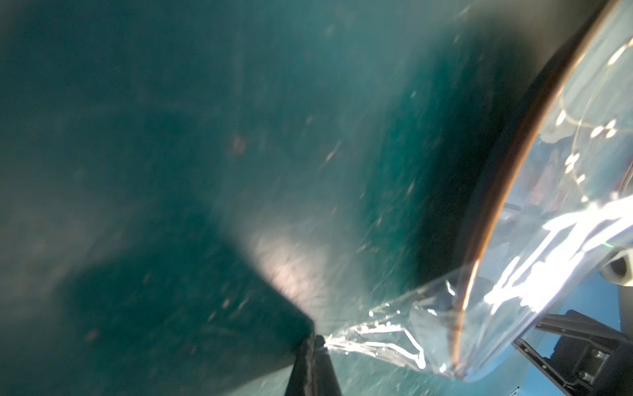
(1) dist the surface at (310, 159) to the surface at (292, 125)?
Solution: The distance is about 11 millimeters.
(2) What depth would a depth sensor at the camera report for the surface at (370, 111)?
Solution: It's 71 millimeters away.
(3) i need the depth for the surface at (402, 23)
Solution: Estimated at 66 millimeters.
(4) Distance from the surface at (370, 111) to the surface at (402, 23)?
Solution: About 24 millimeters, straight-line.
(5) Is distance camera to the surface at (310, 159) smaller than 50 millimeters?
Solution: no
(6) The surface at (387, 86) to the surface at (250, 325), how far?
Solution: I get 88 millimeters.
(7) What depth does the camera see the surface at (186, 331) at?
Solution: Its depth is about 66 millimeters.
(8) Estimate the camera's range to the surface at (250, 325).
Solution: Roughly 77 millimeters.
